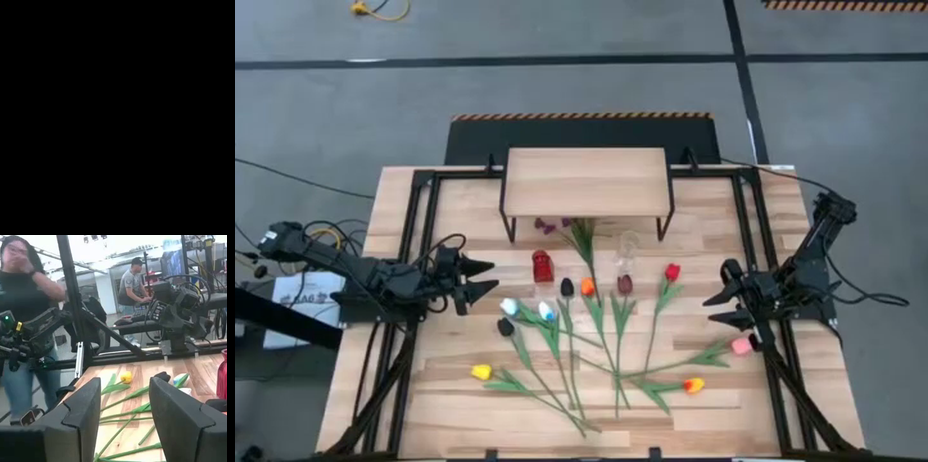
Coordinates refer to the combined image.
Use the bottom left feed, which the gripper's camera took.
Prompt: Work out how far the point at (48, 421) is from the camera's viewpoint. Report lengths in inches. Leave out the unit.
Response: 2.4

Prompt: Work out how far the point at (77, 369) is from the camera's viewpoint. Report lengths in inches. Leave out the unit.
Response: 30.1

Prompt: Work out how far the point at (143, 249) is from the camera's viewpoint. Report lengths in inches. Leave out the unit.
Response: 173.4

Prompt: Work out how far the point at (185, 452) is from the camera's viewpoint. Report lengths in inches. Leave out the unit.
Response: 2.7

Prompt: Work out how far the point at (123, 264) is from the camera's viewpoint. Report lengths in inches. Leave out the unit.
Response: 178.0

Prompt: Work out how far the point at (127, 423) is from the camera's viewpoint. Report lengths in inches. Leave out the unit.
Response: 17.0

